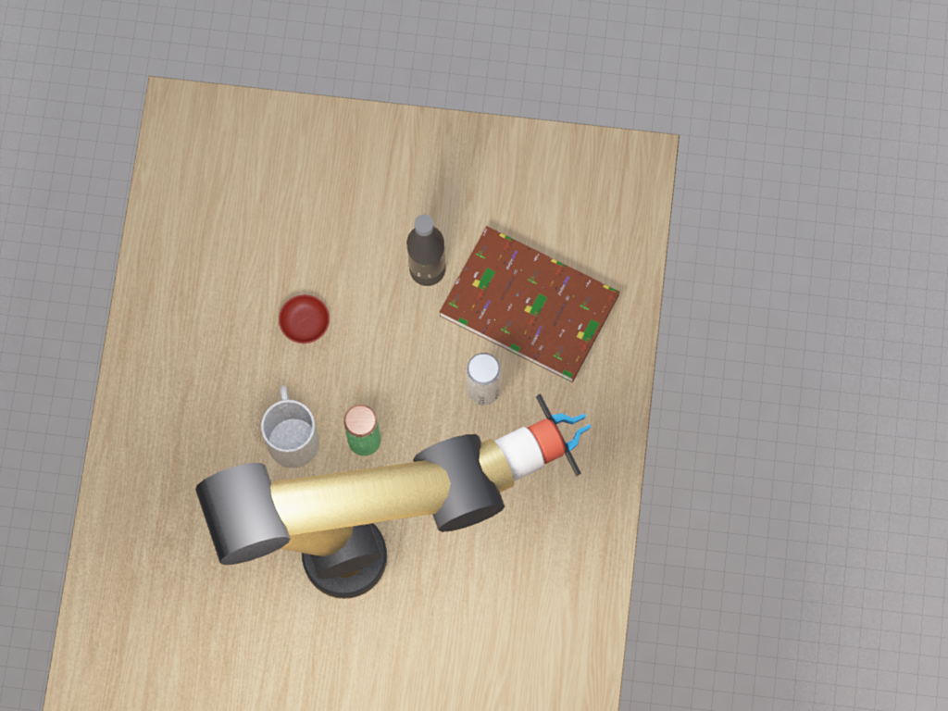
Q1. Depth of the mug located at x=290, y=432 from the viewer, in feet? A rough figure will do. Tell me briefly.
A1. About 13 feet.

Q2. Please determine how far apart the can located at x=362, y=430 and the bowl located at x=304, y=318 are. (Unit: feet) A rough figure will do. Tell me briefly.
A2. Somewhere around 1 foot.

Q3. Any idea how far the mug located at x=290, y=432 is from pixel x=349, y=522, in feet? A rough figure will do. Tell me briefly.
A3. The distance is about 2 feet.

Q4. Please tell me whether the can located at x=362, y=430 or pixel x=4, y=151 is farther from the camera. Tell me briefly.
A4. Pixel x=4, y=151 sits farther back.

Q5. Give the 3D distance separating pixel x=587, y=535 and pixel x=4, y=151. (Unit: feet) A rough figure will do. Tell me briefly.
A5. Approximately 5 feet.

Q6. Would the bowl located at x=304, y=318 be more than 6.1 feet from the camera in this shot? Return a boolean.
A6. True

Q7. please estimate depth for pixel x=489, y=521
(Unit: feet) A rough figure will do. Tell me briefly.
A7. It's roughly 13 feet from the lens.

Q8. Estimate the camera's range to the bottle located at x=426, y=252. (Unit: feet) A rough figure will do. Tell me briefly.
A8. Depth: 13 feet.

